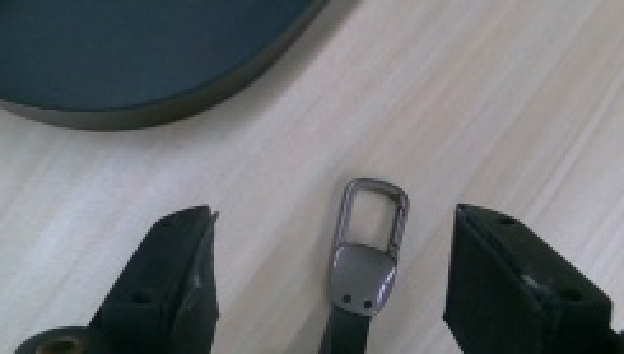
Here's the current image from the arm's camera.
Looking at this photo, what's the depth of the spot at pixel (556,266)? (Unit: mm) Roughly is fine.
82
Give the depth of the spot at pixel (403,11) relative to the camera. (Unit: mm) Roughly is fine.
192
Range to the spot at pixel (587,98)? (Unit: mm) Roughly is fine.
199
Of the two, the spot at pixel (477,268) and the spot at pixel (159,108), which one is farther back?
spot at pixel (159,108)
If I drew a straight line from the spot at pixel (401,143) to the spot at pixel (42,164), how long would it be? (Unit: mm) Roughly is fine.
115
